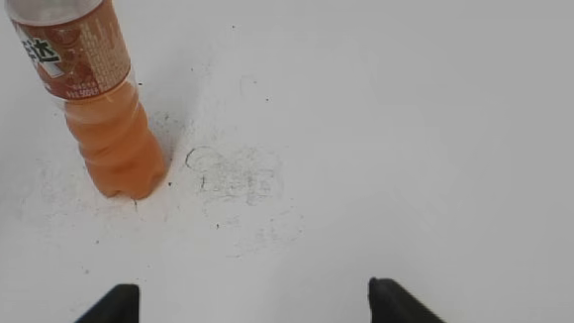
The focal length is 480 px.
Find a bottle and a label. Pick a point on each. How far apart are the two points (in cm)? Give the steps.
Bottle: at (71, 39), depth ≈ 26.8 cm
Label: at (80, 58), depth ≈ 27.8 cm
Difference across the image ≈ 0.8 cm
Depth difference = 27.8 − 26.8 = 1.0 cm
Straight-line distance = √(difference across the image² + depth difference²) = √(0.8² + 1.0²) = 1.3 cm
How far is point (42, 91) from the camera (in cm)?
48.8
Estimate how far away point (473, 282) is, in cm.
34.9
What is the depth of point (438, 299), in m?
0.343
